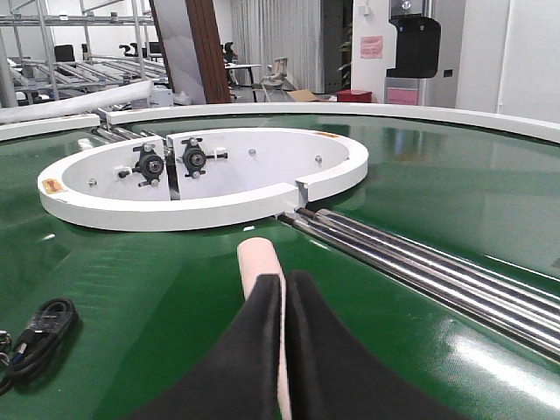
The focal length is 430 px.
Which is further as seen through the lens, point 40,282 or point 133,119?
point 133,119

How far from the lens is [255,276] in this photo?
388 mm

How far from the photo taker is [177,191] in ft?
3.667

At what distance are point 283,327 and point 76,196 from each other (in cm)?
62.8

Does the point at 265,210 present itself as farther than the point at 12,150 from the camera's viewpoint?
No

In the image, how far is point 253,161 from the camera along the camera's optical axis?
3.749 ft

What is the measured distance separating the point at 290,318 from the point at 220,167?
1.058m

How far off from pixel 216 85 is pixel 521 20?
7.462 ft

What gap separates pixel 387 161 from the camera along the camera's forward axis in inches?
37.76

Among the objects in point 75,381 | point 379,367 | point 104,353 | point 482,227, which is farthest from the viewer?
point 482,227

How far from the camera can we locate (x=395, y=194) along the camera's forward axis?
0.748m

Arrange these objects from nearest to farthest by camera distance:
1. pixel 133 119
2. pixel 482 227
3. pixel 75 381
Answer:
pixel 75 381
pixel 482 227
pixel 133 119

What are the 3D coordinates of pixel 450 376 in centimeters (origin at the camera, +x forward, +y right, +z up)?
(34.3, 13.2, -14.3)

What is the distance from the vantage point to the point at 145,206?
61.2cm

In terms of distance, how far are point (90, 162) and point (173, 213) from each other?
41.0 cm

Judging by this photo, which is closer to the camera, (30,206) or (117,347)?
(117,347)

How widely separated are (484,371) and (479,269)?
178mm

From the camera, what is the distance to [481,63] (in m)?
3.246

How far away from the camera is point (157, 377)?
352 millimetres

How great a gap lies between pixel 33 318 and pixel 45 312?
1.2 cm

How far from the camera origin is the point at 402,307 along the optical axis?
43.3 cm

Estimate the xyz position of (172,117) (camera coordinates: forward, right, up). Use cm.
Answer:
(159.0, -40.1, 28.2)

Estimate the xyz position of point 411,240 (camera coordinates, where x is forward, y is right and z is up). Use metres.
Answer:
(0.578, 0.173, -0.061)
